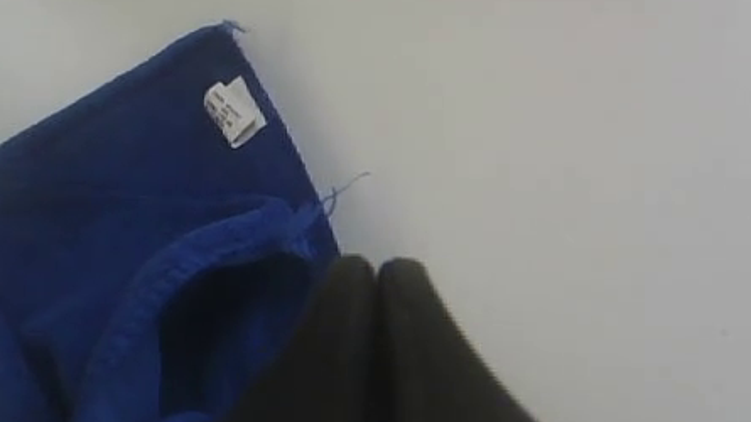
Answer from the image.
The white label at x=235, y=110 width in centimeters? 1.8 centimeters
The white label at x=235, y=110 — depth in centimeters? 33.5 centimeters
